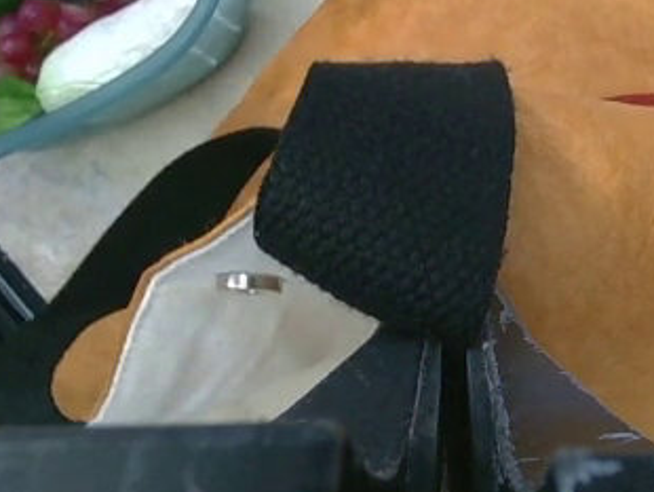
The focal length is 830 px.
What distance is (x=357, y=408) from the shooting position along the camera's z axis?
0.282 ft

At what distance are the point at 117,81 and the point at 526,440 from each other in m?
0.409

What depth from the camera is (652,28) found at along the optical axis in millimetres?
334

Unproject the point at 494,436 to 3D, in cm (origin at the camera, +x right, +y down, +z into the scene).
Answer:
(1.6, 1.7, 7.7)

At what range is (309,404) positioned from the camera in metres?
0.090

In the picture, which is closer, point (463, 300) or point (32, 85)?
point (463, 300)

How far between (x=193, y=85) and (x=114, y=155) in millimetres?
66

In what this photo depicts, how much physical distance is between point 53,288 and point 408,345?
470 millimetres

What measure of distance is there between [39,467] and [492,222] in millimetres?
77

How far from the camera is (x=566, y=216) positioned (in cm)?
15.0

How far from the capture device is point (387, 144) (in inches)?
4.30

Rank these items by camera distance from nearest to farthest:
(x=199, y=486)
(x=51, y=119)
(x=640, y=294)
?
(x=199, y=486)
(x=640, y=294)
(x=51, y=119)

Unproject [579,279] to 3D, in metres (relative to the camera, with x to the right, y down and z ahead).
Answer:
(0.049, 0.007, 0.156)

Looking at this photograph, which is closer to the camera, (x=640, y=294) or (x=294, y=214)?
(x=294, y=214)

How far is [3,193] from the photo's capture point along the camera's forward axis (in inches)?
22.31

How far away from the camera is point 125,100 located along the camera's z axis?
0.467 metres

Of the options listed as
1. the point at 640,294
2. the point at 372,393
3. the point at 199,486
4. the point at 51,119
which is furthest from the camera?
the point at 51,119

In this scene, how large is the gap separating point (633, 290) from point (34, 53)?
427 millimetres

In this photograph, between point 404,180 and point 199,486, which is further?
point 404,180

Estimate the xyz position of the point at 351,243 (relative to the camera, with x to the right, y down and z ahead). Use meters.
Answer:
(0.003, 0.000, 0.105)

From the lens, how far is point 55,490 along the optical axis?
0.035 meters

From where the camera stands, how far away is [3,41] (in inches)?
19.69

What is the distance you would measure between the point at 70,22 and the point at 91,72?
0.159 ft
